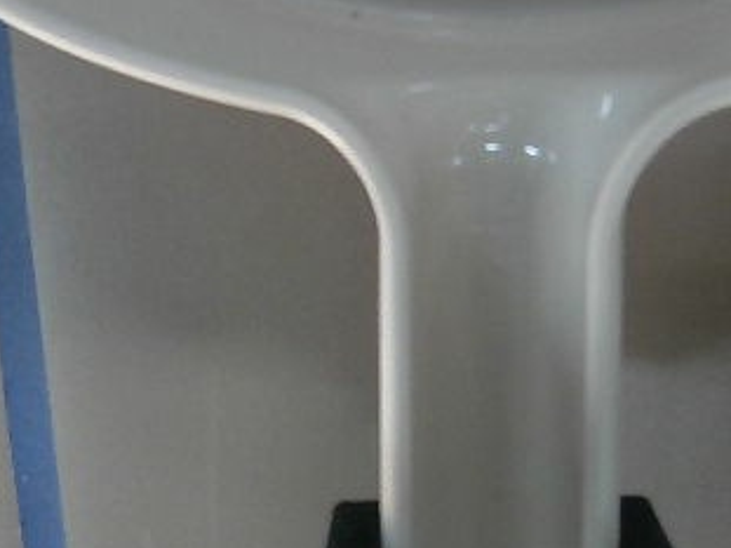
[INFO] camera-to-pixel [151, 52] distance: 18 centimetres.
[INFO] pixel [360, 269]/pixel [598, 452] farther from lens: Pixel [360, 269].
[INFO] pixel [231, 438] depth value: 22 centimetres.
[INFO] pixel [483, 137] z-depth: 15 centimetres.
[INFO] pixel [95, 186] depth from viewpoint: 21 centimetres.
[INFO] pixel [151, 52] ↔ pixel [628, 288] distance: 9 centimetres.
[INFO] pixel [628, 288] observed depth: 20 centimetres.
